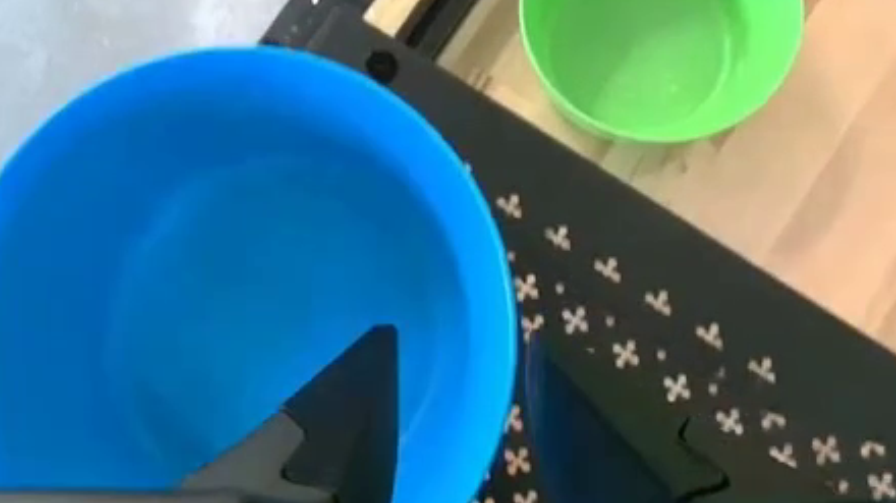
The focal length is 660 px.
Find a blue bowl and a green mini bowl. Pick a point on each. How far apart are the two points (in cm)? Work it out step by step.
Blue bowl: pixel (231, 214), depth ≈ 16.5 cm
Green mini bowl: pixel (660, 5), depth ≈ 32.3 cm
Difference in the image plane ≈ 20.1 cm
Depth difference = 32.3 - 16.5 = 15.8 cm
Total distance = √(difference in the image plane² + depth difference²) = √(20.1² + 15.8²) = 25.6 cm
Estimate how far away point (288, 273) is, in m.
0.165
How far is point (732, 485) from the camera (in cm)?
6.0
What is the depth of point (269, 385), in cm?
16.5
